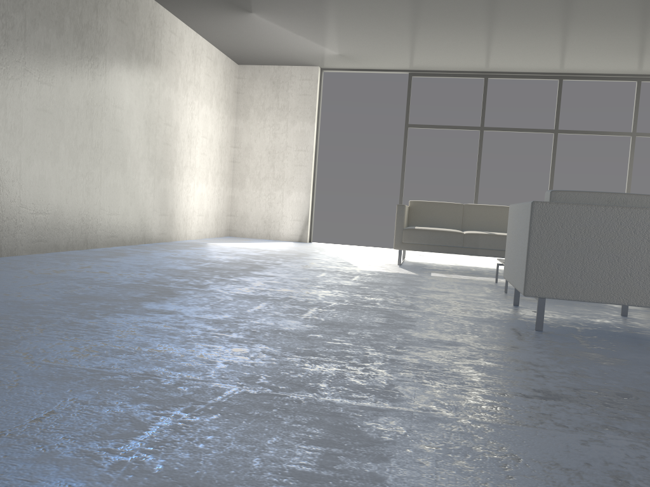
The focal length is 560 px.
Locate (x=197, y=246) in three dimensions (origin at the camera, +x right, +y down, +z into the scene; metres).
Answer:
(-1.38, 0.03, 6.12)

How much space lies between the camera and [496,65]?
7.28 meters

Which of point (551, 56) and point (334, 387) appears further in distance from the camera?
point (551, 56)

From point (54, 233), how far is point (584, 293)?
3.88 meters

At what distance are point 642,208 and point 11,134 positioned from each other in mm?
3954

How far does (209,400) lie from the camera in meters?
1.39

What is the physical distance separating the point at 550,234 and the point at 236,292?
164 cm

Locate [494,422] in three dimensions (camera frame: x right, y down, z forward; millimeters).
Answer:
(412, 437, 1370)

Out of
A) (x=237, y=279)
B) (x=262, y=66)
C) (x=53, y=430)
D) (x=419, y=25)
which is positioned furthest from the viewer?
(x=262, y=66)

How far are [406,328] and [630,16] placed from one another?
458 centimetres

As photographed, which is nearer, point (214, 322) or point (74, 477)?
point (74, 477)

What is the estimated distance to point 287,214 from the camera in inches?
320

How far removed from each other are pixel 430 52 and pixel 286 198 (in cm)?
279

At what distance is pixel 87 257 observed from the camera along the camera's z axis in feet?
14.1

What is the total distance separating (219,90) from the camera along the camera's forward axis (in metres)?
7.57

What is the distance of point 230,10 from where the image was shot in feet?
19.3

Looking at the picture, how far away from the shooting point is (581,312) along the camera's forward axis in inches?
127

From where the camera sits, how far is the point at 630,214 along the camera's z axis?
8.11 feet

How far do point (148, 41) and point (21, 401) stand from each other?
5111 mm

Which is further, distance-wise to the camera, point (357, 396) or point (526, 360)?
point (526, 360)

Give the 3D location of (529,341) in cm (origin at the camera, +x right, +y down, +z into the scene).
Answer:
(85, 41, 234)

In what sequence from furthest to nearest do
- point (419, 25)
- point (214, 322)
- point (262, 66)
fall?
point (262, 66)
point (419, 25)
point (214, 322)

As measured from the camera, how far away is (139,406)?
1316 millimetres
